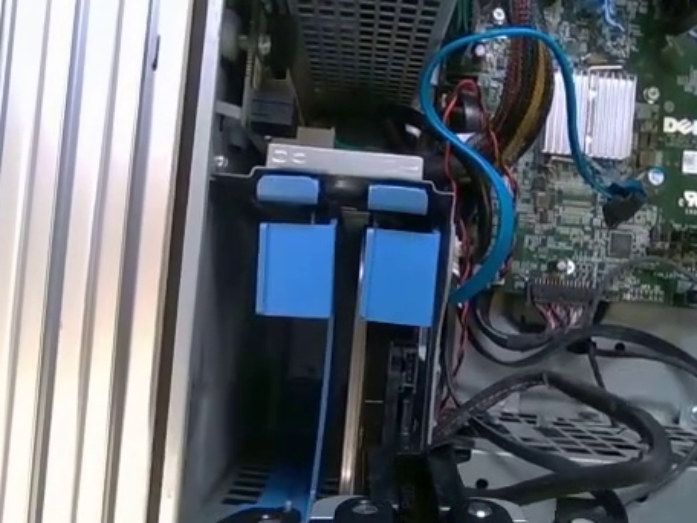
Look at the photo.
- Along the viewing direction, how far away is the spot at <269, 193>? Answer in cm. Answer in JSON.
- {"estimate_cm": 16.7}
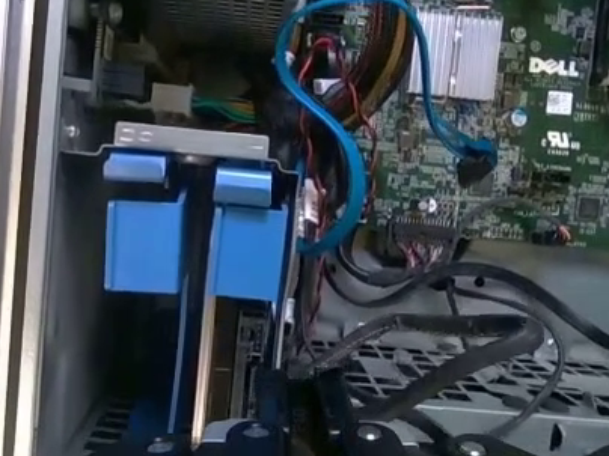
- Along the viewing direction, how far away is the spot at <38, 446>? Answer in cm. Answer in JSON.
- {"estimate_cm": 16.3}
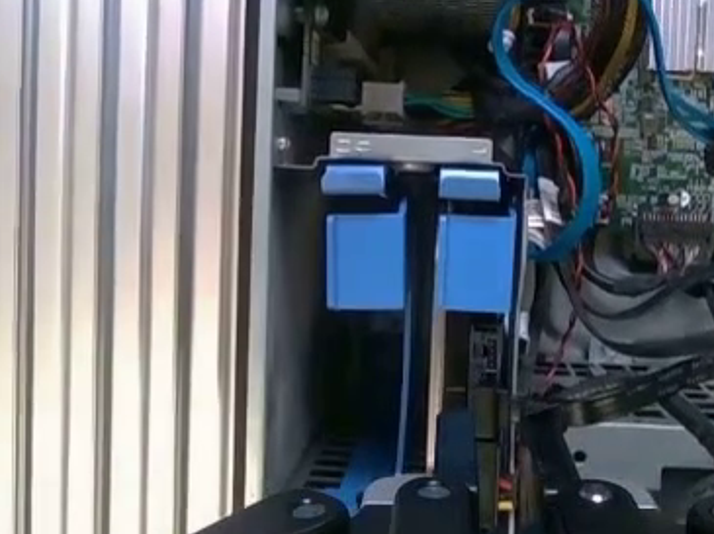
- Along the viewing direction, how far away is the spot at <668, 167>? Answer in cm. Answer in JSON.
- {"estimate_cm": 32.9}
